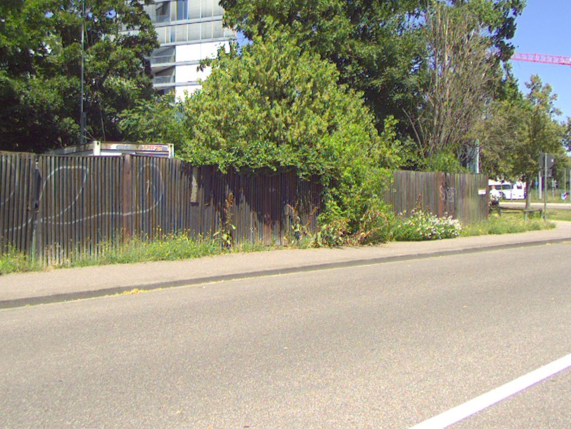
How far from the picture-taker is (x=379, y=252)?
12673mm

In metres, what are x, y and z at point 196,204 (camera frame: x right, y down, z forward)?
(-2.00, -0.21, 12.04)

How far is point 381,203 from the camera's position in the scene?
1515cm

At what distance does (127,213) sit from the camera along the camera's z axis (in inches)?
423

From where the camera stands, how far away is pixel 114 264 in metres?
9.36

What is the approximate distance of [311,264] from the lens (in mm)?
10990

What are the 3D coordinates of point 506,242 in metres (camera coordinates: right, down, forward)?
(6.19, 0.74, 16.85)

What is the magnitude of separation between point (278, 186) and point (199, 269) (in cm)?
505

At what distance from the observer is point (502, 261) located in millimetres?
12527

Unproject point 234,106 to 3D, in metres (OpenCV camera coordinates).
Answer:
(-1.70, -3.44, 17.74)

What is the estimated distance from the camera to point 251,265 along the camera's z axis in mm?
9947

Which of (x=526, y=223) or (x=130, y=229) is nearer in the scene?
(x=130, y=229)

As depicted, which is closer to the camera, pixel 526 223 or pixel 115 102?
pixel 526 223

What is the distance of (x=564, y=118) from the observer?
120ft

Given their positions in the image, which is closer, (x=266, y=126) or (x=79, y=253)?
(x=79, y=253)

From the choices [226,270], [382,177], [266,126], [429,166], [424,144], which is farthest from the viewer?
[424,144]

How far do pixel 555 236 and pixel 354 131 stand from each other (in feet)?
27.1

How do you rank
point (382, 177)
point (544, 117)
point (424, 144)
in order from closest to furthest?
point (382, 177) < point (424, 144) < point (544, 117)

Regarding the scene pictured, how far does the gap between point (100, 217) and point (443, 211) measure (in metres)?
13.0

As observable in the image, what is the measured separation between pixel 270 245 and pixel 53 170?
18.0 feet

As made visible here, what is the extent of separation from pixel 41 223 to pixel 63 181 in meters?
0.87

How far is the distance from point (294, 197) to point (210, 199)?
285 cm

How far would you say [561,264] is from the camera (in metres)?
12.1
